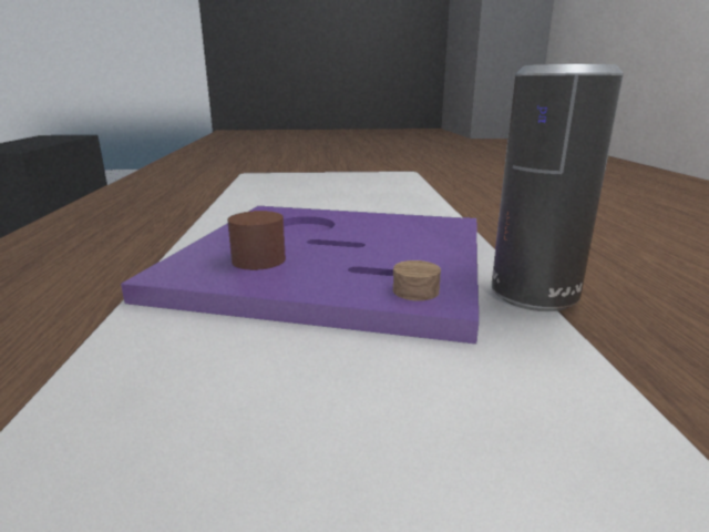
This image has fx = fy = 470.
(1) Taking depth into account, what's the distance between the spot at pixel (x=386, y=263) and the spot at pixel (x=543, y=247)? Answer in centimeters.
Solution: 9.9
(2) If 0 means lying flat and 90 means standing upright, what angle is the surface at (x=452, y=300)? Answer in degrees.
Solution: 0
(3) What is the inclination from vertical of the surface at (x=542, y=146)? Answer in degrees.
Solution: 0
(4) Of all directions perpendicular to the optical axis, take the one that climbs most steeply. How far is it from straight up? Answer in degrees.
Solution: 21
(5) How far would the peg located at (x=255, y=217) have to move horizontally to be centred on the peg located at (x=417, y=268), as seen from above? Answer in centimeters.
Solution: 11.2
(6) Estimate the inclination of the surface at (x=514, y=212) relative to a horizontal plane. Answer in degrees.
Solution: 90
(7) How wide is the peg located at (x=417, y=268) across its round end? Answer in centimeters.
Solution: 2.7
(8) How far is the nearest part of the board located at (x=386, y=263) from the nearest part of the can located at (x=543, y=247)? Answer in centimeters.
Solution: 0.9
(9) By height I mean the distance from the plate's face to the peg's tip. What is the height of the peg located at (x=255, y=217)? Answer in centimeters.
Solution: 3.0
